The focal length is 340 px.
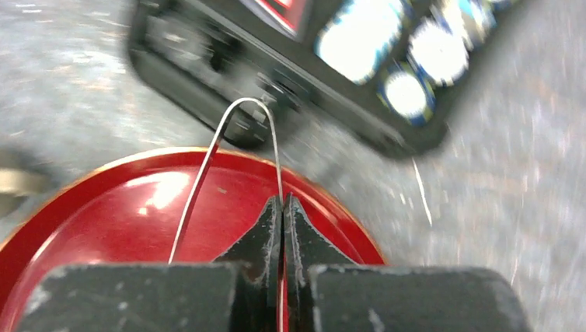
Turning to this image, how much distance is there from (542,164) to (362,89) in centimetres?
17.5

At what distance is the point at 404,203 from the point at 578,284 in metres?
0.149

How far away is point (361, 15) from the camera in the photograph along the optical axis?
0.779 feet

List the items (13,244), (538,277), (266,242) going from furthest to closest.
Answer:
1. (538,277)
2. (13,244)
3. (266,242)

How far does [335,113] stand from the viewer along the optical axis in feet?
0.787

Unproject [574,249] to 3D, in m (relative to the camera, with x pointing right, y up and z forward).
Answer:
(0.223, -0.067, 0.267)

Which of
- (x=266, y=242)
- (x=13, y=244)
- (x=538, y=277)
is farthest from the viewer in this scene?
(x=538, y=277)

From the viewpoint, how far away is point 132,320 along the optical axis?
0.030 m

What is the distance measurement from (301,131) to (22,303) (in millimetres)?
236

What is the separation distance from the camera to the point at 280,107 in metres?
0.232

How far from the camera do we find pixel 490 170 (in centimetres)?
27.4

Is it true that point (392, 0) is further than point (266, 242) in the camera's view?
Yes

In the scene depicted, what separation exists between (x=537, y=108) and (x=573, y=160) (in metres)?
0.051

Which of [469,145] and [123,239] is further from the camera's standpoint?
[469,145]

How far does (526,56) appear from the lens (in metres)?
0.292

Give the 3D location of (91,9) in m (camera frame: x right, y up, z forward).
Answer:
(-0.168, 0.130, 0.274)

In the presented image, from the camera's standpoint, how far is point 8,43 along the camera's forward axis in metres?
0.265

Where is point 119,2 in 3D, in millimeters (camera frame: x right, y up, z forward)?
(-145, 137, 276)

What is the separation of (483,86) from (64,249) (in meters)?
0.354

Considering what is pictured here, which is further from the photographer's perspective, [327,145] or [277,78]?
[327,145]

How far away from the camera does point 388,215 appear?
0.262m

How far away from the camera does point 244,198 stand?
253 mm

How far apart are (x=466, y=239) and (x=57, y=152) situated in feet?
1.063
